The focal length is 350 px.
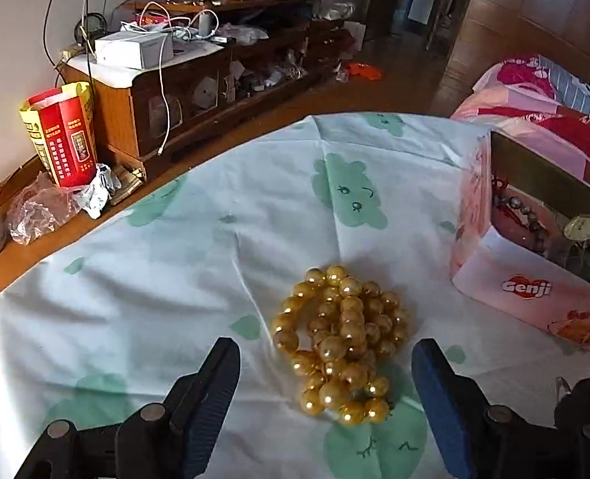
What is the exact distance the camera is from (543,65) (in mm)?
1084

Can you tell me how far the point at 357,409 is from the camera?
12.7 centimetres

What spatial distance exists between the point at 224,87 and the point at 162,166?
1.276 ft

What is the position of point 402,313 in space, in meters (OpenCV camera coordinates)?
(0.053, 0.037, 0.162)

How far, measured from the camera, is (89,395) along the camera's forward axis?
0.111 meters

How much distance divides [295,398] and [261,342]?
28 mm

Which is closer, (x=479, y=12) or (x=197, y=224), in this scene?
(x=197, y=224)

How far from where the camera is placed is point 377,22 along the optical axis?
2.829 metres

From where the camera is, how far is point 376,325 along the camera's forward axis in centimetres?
15.0

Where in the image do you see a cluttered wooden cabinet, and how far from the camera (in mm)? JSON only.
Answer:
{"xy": [209, 71], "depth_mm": 1088}

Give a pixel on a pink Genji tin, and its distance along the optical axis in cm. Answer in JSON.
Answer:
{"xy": [553, 304], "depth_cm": 15.7}

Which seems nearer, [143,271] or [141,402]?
[141,402]

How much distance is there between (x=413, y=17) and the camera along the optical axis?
11.277 feet

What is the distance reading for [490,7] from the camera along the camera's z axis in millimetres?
2020

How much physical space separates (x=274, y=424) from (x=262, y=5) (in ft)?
4.339

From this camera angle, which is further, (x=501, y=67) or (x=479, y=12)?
(x=479, y=12)

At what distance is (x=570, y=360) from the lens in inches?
6.16

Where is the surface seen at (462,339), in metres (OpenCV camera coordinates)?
(0.089, 0.053, 0.163)

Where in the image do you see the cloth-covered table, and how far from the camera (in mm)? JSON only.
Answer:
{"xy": [220, 228], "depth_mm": 182}

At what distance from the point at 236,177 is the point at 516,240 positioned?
7.65 inches
